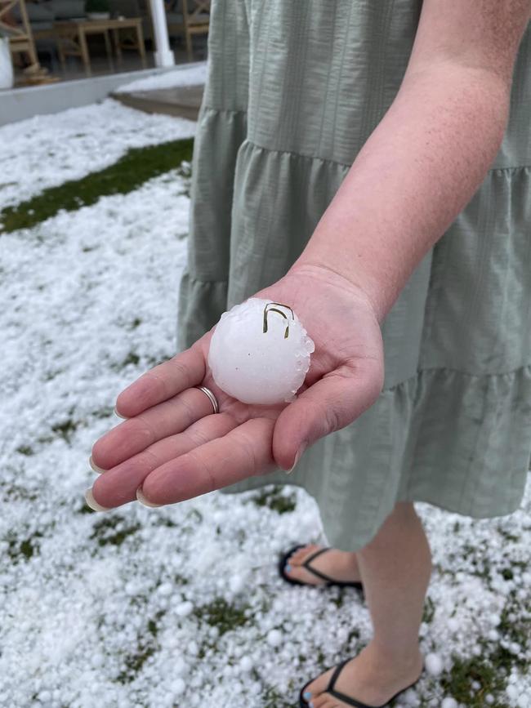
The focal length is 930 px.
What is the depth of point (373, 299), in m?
0.810
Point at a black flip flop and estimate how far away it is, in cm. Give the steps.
Position in the image: (312, 570)
Opposite edges: (280, 558), (362, 588)
Size in the image = √((362 - 280)² + (588 - 558)²) = 87 px
True size ≈ 13.0 cm
Depth = focal length · true size / size in the image = 930 · 13.0 / 87 = 139.0 cm
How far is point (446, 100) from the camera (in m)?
0.836
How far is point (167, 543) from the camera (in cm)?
147.5
